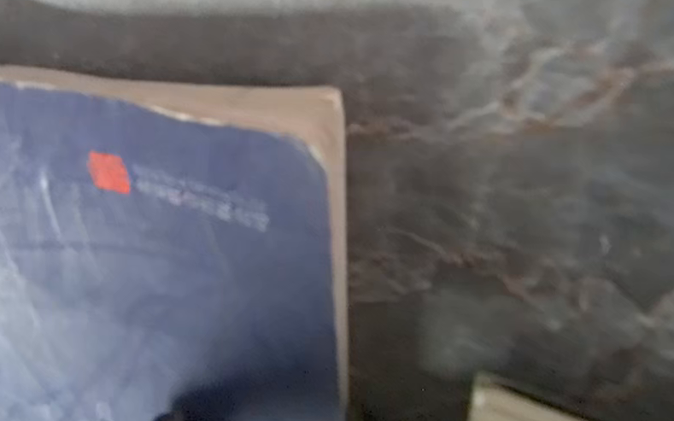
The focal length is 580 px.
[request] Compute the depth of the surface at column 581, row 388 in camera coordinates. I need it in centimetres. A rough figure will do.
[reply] 9 centimetres or so.
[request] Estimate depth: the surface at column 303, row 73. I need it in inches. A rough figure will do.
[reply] The depth is 3 inches.
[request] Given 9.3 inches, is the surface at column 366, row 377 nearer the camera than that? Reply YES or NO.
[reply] YES
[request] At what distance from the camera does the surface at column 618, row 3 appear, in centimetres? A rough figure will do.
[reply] It's roughly 7 centimetres from the lens.
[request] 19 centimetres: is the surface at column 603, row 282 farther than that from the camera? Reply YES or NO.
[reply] NO
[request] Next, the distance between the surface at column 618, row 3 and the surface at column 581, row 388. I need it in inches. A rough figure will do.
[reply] 2 inches
